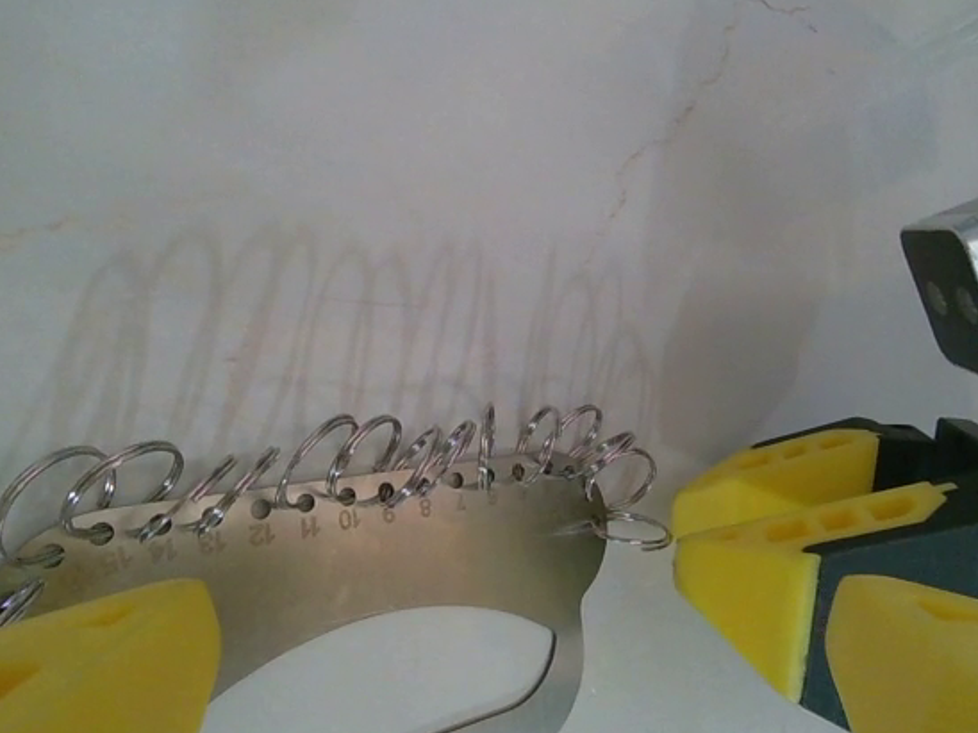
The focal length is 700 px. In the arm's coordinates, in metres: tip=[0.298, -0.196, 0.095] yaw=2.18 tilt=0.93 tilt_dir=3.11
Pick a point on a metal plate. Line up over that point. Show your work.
Metal plate: at (290, 576)
Going straight down, the gripper lands at: (298, 581)
Error right in the image ≈ -0.002 m
Error up in the image ≈ 0.002 m
Image right, in the arm's axes = (cos(yaw), sin(yaw)) = (cos(2.18), sin(2.18)) = (-0.572, 0.820)
Image up, in the arm's axes = (-sin(yaw), cos(yaw)) = (-0.820, -0.572)
Move = error right × image right + error up × image up = -0.002 × (-0.572, 0.820) + 0.002 × (-0.820, -0.572) = (0.000, -0.003) m
Goal = tip + move = (0.298, -0.196) + (0.000, -0.003) = (0.298, -0.199) m
Distance to move = √(0.000² + (-0.003)²) = 0.003 m
Lined up before moving (within 0.02 m)? 0.003 < 0.02, so yes
